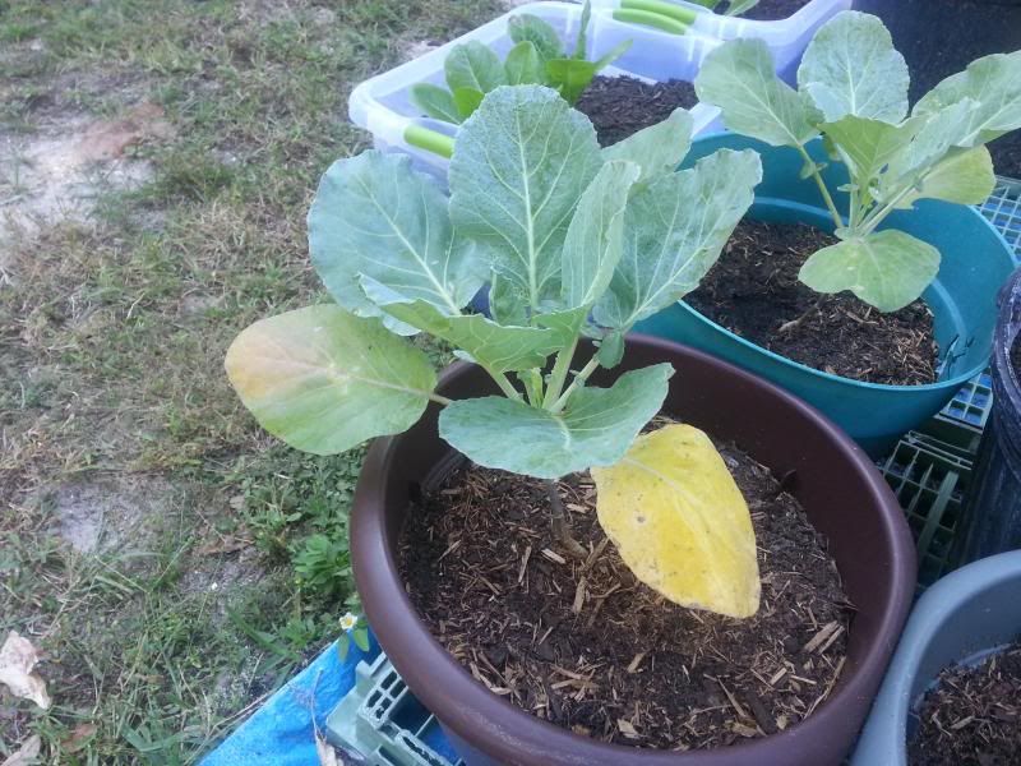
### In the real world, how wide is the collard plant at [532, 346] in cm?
35.9

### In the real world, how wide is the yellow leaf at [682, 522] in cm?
8.3

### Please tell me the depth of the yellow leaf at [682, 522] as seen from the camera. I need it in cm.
75.6

